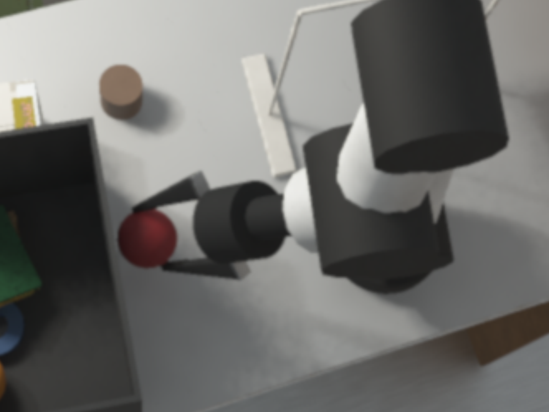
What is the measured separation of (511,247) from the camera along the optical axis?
150.1cm

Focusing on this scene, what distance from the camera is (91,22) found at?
4.989 ft

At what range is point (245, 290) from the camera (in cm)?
145.0

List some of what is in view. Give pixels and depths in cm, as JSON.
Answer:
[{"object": "cylinder", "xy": [121, 91], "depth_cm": 144.2}, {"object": "ball", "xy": [147, 239], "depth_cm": 128.9}]

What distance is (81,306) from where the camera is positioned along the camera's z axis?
1420 mm

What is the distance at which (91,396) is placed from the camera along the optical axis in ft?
4.57

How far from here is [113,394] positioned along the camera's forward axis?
54.98 inches
